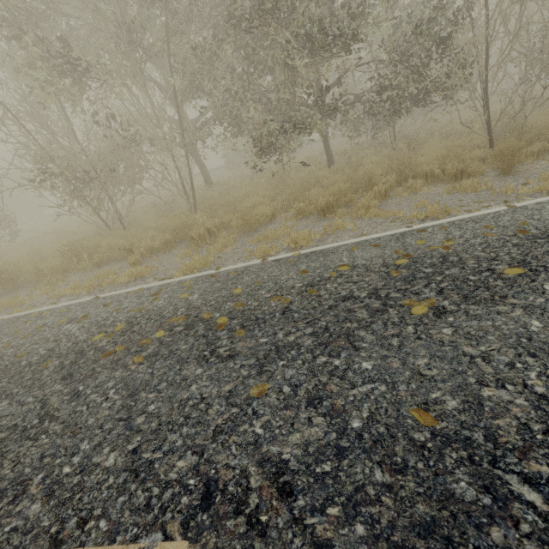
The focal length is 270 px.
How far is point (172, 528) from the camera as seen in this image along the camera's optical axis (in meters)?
1.35

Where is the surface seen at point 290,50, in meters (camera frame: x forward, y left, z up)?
(7.08, -0.41, 5.79)

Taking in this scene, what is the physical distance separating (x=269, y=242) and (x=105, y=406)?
4084mm

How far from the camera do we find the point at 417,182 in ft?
20.7

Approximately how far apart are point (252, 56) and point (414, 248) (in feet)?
24.4

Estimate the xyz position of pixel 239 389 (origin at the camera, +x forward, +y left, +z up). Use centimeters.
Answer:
(204, 26, -85)

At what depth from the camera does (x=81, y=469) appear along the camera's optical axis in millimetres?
1772

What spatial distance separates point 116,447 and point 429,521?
186cm

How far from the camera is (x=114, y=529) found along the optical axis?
4.63 ft

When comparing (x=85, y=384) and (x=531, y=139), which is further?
(x=531, y=139)

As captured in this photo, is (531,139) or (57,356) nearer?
(57,356)

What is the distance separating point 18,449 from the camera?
6.73 ft

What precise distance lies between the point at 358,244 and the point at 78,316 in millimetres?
4407

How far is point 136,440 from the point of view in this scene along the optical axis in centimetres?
187

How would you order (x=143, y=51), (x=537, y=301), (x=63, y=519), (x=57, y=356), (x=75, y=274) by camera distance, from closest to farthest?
1. (x=63, y=519)
2. (x=537, y=301)
3. (x=57, y=356)
4. (x=75, y=274)
5. (x=143, y=51)

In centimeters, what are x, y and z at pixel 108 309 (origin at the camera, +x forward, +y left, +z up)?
(418, 253, -53)

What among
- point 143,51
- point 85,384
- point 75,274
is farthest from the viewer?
point 143,51

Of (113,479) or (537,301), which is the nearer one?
(113,479)

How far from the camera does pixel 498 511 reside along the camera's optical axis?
1.12 metres

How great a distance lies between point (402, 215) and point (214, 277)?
357 cm

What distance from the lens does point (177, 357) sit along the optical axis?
102 inches

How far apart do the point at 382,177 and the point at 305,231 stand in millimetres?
3385

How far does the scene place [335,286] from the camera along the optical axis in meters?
3.05
